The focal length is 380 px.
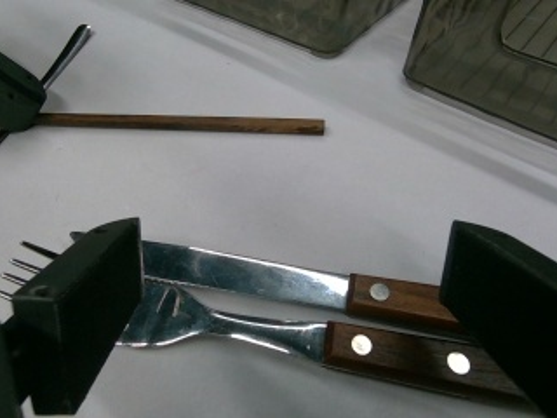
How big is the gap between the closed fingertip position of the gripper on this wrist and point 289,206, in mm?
42

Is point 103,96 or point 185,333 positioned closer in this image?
point 185,333

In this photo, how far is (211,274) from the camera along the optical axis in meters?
0.133

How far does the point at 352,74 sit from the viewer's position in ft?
0.670

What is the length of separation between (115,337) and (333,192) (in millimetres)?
105

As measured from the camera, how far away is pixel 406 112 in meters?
0.186

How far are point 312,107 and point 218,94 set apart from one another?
0.050 m

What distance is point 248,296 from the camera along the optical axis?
0.131m

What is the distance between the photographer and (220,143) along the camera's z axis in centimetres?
17.6

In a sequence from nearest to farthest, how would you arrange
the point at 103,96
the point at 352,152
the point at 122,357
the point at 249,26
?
1. the point at 122,357
2. the point at 352,152
3. the point at 103,96
4. the point at 249,26

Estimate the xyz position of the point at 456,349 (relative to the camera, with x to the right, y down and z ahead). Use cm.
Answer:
(5.1, 4.0, 11.2)

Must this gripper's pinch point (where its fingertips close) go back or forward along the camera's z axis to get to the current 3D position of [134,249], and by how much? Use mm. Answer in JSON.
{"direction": "back", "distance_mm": 30}

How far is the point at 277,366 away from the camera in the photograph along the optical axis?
11.7 centimetres

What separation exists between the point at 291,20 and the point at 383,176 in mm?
108

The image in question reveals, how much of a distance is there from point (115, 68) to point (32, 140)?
0.065 meters

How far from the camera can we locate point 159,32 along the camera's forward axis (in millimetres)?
236

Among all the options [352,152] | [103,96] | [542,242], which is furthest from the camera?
[103,96]

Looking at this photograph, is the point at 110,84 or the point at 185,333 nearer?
the point at 185,333

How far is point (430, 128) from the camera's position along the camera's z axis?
0.179 metres

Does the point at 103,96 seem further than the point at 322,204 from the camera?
Yes

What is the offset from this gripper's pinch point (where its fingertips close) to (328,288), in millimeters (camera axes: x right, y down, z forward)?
(15, 20, 17)

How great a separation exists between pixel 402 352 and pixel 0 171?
18.7 centimetres

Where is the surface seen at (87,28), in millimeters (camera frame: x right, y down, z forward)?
(-126, -119, 241)

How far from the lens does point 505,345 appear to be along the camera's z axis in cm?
7.5

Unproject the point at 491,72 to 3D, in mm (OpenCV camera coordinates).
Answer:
(91, -58, 167)

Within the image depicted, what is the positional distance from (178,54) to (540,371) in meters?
0.220

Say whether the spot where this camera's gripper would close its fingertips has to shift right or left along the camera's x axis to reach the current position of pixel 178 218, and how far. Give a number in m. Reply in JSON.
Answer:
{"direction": "left", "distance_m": 0.042}
